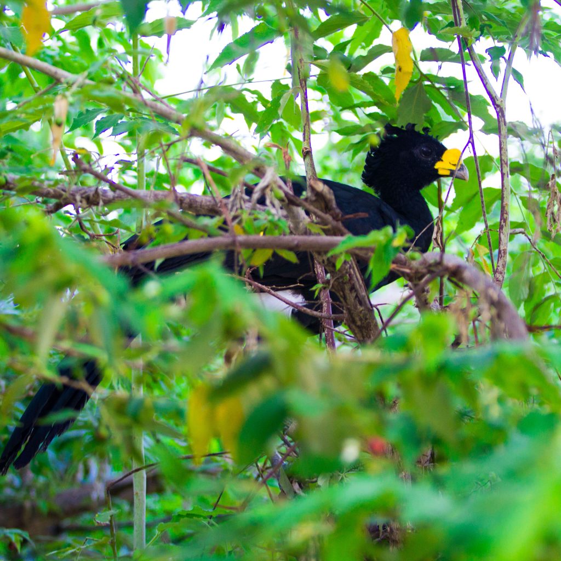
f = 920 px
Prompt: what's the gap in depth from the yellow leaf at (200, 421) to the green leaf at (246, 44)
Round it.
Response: About 46 cm

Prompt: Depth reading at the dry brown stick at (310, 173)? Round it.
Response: About 128 cm

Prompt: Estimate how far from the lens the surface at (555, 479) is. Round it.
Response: About 79 cm

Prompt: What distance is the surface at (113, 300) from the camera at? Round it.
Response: About 86 cm

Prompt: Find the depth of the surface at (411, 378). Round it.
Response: About 86 cm

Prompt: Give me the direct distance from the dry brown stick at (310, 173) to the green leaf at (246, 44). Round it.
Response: About 23 cm

